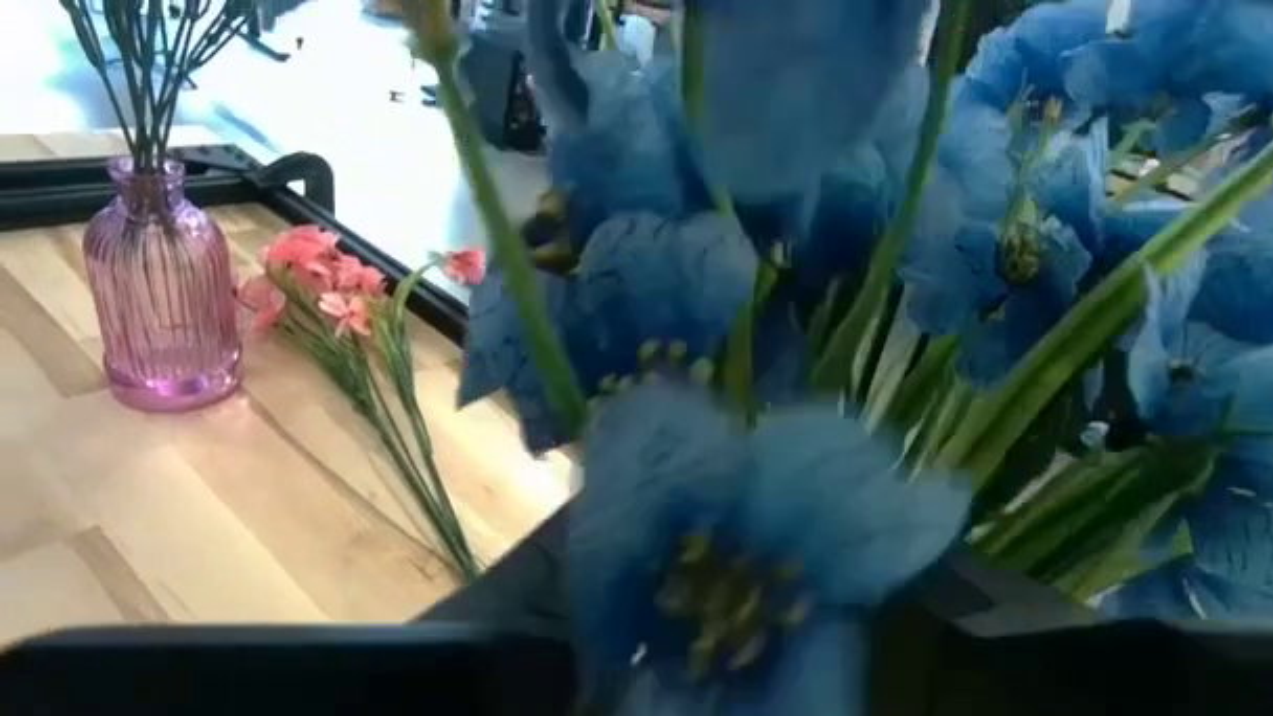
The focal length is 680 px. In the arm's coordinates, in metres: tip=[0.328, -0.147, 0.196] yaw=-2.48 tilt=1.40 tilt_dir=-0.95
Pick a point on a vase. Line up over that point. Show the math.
Vase: at (155, 243)
Where the gripper would land: (731, 485)
Error right in the picture ≈ -0.247 m
Error up in the picture ≈ 0.232 m
Picture right, in the arm's axes = (cos(yaw), sin(yaw)) = (cos(-2.48), sin(-2.48)) = (-0.789, -0.614)
Picture up, in the arm's axes = (-sin(yaw), cos(yaw)) = (0.614, -0.789)
Move = error right · picture right + error up · picture up = -0.247 · (-0.789, -0.614) + 0.232 · (0.614, -0.789) = (0.337, -0.031) m
Target = tip + move = (0.328, -0.147) + (0.337, -0.031) = (0.665, -0.178) m
Length of the move = √(0.337² + (-0.031)²) = 0.338 m
Lined up to begin with (within 0.02 m)? 0.338 ≥ 0.02, so no
